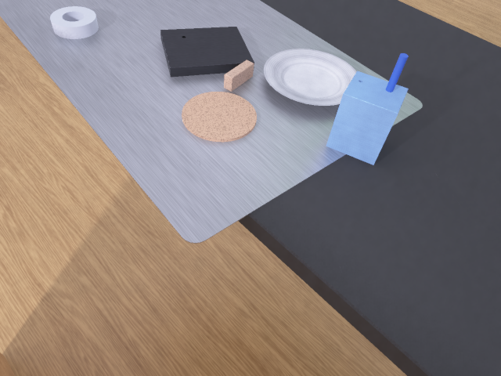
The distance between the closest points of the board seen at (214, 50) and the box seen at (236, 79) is 0.4 centimetres.
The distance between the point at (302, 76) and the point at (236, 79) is 10.5 centimetres.
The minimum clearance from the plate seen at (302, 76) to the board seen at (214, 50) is 1.5 centimetres.
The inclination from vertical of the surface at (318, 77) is 90°.
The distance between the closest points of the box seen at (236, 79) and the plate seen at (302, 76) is 1.4 centimetres.
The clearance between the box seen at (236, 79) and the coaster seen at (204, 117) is 0.8 centimetres.
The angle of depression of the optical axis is 49°.
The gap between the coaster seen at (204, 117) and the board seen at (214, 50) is 4.7 centimetres.
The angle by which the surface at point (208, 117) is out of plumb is 90°.
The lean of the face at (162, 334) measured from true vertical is 90°.
